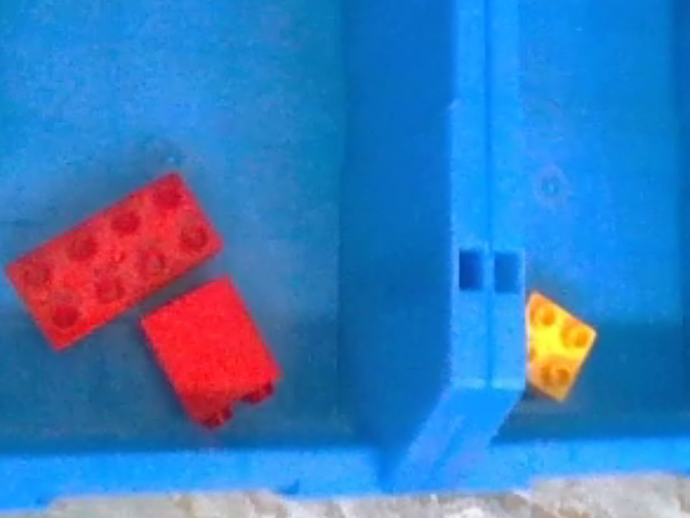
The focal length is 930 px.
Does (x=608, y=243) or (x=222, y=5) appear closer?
(x=222, y=5)

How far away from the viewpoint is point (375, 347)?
303mm

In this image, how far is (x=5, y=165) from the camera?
32.4cm

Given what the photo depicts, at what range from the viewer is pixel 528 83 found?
14.96 inches

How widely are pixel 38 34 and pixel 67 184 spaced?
0.179ft

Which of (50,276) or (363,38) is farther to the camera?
(363,38)

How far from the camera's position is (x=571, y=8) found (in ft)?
1.277

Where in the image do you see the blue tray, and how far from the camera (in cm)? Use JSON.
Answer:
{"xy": [166, 479], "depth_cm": 27.8}

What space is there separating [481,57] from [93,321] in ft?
0.499

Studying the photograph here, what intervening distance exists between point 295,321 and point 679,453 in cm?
14.7

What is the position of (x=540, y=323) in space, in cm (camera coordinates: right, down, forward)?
(7.5, 2.4, 34.8)

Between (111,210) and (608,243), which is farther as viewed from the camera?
(608,243)

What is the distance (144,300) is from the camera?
33.0cm

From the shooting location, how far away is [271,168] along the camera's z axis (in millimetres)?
349

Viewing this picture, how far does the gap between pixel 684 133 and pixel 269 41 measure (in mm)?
183

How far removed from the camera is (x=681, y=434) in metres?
0.332

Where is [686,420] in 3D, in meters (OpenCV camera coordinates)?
(0.136, 0.064, 0.359)

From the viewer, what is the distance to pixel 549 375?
13.59 inches
